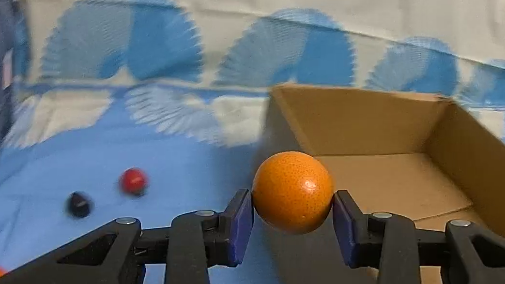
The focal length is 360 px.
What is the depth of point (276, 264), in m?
0.356
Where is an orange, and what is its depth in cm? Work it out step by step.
Location: (293, 188)
Opposite edges: (275, 226), (310, 156)
Size in the image = sqrt((310 - 275)**2 + (226 - 156)**2) = 78 px
True size ~ 3.4 cm
Depth = focal length * true size / size in the image = 360 * 3.4 / 78 = 15.7 cm
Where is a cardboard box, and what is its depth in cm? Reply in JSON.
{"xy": [414, 156], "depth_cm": 54.5}
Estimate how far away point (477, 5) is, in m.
0.789
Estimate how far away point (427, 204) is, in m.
0.449
